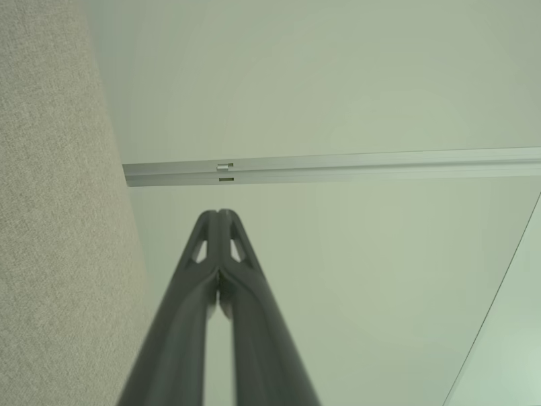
Distance from camera to the spot at pixel (113, 237): does it exceed 6.2 in? (Y/N)
=> Y
what depth is the spot at pixel (432, 233) at
Use inches.
=> 35.0 in
Any idea how far the spot at pixel (333, 385) is from the spot at pixel (349, 395) (inches)?
=> 3.4 in
Camera-to-spot at pixel (494, 123) range (inches)?
=> 29.5 in
How long would a straight line from the spot at pixel (432, 233) to the spot at pixel (494, 123) be (inches)?
=> 11.2 in
Is distance camera to the spot at pixel (349, 395) smaller than 70 in? (Y/N)
=> Y
